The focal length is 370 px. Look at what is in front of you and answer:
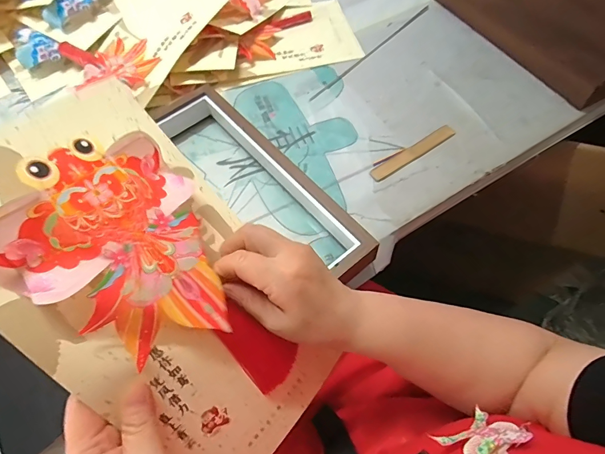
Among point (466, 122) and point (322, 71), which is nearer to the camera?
point (466, 122)

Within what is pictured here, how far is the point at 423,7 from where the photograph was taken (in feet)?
2.276

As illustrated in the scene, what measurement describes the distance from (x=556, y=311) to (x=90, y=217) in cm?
118.5

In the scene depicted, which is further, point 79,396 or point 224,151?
point 224,151

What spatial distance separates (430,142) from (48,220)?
1.527ft

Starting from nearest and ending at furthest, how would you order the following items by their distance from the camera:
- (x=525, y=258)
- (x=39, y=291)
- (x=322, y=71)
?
(x=39, y=291) → (x=322, y=71) → (x=525, y=258)

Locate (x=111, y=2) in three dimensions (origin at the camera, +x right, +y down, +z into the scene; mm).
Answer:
(-355, -415, 683)

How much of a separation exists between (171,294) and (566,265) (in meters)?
1.120

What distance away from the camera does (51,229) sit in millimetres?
218

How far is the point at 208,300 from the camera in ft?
0.876

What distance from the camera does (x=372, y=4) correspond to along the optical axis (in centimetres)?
73.2

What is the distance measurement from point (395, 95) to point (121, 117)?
0.422 metres

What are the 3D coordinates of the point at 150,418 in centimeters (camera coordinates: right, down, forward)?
(-9.8, 12.3, 23.8)

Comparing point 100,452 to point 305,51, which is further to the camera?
point 305,51

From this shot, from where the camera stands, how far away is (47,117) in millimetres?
249

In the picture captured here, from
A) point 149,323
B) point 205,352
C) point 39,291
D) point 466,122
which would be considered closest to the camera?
point 39,291

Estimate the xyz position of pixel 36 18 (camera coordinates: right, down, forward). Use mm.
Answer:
(-484, -378, 668)

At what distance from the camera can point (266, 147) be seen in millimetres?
483

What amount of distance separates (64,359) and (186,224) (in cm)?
11.1

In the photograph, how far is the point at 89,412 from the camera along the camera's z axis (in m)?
0.227

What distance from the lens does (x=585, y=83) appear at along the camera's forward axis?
522mm

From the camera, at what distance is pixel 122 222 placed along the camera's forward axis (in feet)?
0.788

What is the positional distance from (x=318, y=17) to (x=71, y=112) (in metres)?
0.554
